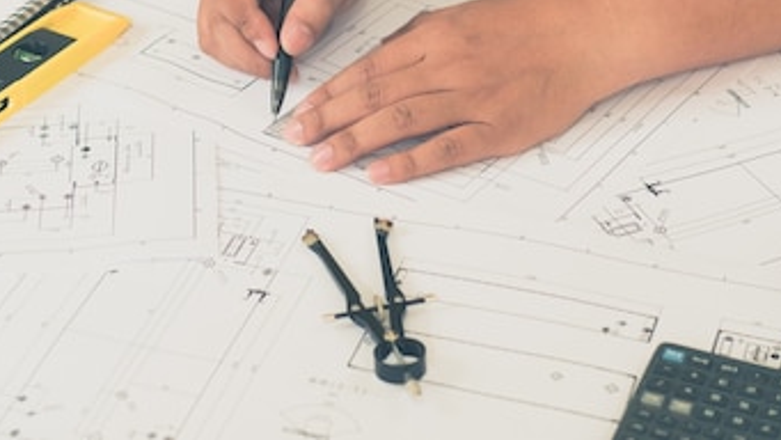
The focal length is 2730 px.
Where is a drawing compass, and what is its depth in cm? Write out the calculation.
Position in the image: (379, 315)
Endpoints: (312, 230), (417, 390)
Size in pixels = √((417 − 312)² + (390 − 230)²) = 191 px
True size ≈ 9.6 cm
Distance from the camera = focal length × true size / size in pixels = 2730 × 9.6 / 191 = 137.2 cm
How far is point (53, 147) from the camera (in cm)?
151.1
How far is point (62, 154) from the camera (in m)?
1.506
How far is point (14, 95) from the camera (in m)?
1.536
